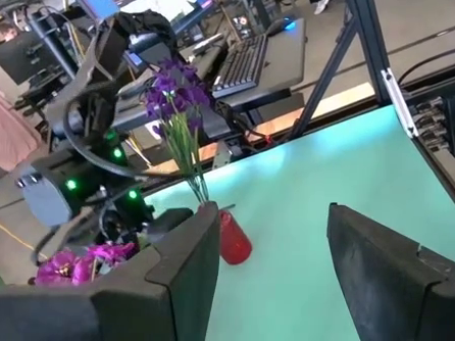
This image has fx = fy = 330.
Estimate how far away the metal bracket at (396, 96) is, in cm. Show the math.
True size ≈ 14.6 cm
Edges: (385, 70), (413, 136)
Size in pixels = √((413 - 385)² + (136 - 70)²) = 72 px
Depth = focal length · true size / size in pixels = 330 · 14.6 / 72 = 66.9 cm
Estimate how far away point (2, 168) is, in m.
5.08
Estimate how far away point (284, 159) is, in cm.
74.1
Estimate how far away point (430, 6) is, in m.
3.00
